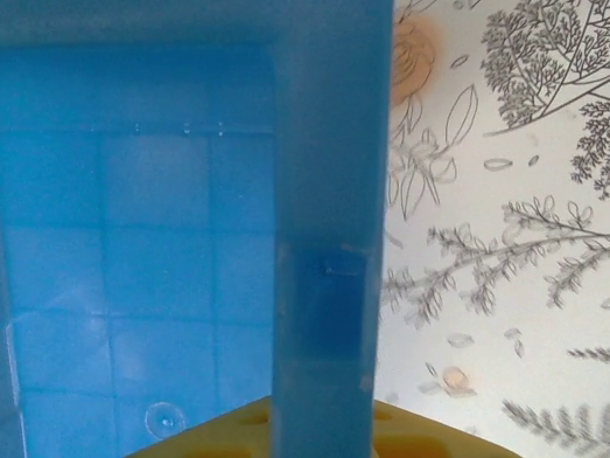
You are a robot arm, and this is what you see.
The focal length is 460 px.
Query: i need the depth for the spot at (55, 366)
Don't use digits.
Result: Seven inches.
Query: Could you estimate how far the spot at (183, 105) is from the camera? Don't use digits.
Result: Six inches.
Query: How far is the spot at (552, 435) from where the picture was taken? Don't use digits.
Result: Six inches.
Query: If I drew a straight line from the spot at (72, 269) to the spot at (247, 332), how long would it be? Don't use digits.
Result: Three inches.
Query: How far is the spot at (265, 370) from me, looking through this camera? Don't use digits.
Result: Six inches.
